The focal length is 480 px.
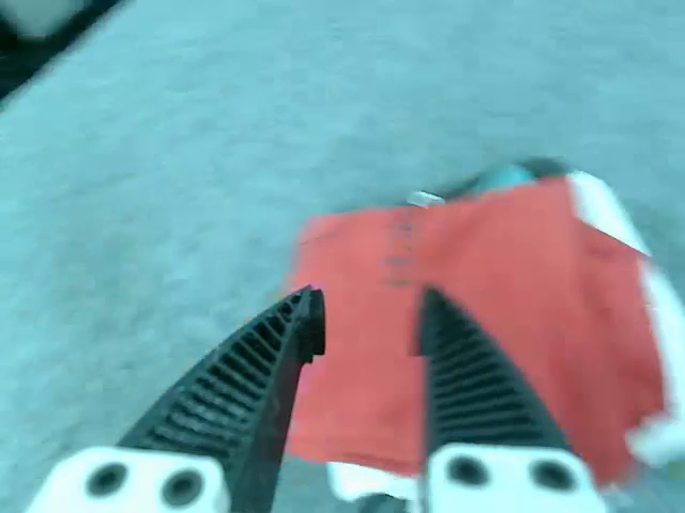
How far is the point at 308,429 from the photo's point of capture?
23.1 cm

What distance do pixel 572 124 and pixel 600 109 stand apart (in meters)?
0.02

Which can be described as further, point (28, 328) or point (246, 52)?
point (246, 52)

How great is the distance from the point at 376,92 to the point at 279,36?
118mm

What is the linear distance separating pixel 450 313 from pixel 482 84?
11.55 inches

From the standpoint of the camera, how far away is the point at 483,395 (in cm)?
9.5

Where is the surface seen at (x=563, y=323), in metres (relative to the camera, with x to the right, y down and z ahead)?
(0.098, 0.032, 0.211)

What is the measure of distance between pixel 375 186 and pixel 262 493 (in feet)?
0.91

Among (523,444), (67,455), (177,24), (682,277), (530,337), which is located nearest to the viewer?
(523,444)

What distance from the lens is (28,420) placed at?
335 mm

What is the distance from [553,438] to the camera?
0.08 m

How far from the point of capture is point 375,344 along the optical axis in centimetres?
24.7

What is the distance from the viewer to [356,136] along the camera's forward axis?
1.227 ft

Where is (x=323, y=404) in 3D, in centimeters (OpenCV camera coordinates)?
(-0.6, 7.5, 23.5)

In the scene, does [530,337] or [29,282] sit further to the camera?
[29,282]

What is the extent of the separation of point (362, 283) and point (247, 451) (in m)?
0.18

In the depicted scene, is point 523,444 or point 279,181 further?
point 279,181

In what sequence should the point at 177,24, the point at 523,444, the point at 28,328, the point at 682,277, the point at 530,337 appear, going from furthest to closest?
1. the point at 177,24
2. the point at 28,328
3. the point at 682,277
4. the point at 530,337
5. the point at 523,444

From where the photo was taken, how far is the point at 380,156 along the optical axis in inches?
14.21

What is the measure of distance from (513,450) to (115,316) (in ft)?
1.09

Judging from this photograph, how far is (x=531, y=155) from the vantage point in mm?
333

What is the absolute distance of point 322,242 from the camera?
29.3 centimetres

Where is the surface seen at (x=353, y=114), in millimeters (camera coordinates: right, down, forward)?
(13, -106, 384)
